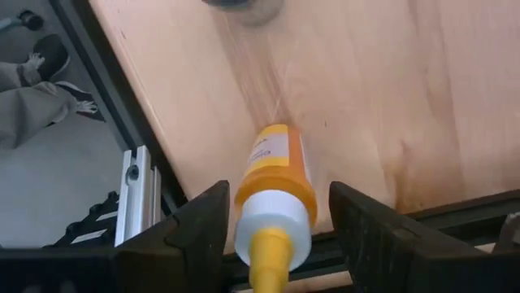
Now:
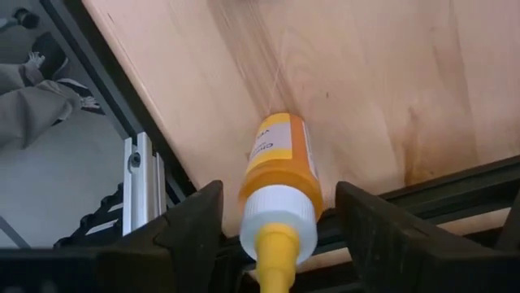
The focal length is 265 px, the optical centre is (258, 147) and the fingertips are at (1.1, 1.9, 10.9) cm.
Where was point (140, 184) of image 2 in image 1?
[137, 197]
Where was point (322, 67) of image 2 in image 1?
[322, 96]
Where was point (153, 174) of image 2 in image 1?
[150, 188]
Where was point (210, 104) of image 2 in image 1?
[210, 122]
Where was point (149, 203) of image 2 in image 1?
[144, 216]
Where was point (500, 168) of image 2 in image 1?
[487, 203]
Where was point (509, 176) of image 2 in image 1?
[497, 211]
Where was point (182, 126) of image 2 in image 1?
[182, 141]
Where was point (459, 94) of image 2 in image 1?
[449, 132]
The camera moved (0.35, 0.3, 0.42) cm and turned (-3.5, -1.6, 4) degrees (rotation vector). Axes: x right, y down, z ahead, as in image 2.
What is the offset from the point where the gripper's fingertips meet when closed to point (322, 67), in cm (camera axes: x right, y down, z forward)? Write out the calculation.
In image 1: (322, 96)
Lens distortion: small
Without the rotation = (322, 96) rotated by (3.5, 1.6, -4) degrees = (326, 74)
Disparity in y = 74 - 67 = 7 px, too small to triangulate
Depth ~ 15.2 cm
Right of the camera = (x - centre x) * depth / focal length = (322 - 258) * 15.2 / 265 = 3.7 cm
Down from the camera = (y - centre y) * depth / focal length = (67 - 147) * 15.2 / 265 = -4.6 cm
Offset = (right, down, depth) - fingertips = (3.7, -4.6, 15.2) - (1.1, 1.9, 10.9) = (2.6, -6.5, 4.3) cm
Between the fingers? no
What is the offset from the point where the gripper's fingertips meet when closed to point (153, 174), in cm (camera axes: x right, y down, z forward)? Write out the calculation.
In image 1: (150, 188)
Lens distortion: small
Without the rotation = (150, 188) rotated by (3.5, 1.6, -4) degrees = (162, 178)
Disparity in x = 162 - 153 = 9 px, too small to triangulate
Depth ~ 17.6 cm
Right of the camera = (x - centre x) * depth / focal length = (153 - 258) * 17.6 / 265 = -7.0 cm
Down from the camera = (y - centre y) * depth / focal length = (174 - 147) * 17.6 / 265 = 1.8 cm
Offset = (right, down, depth) - fingertips = (-7.0, 1.8, 17.6) - (1.1, 1.9, 10.9) = (-8.1, -0.1, 6.7) cm
Between the fingers? no
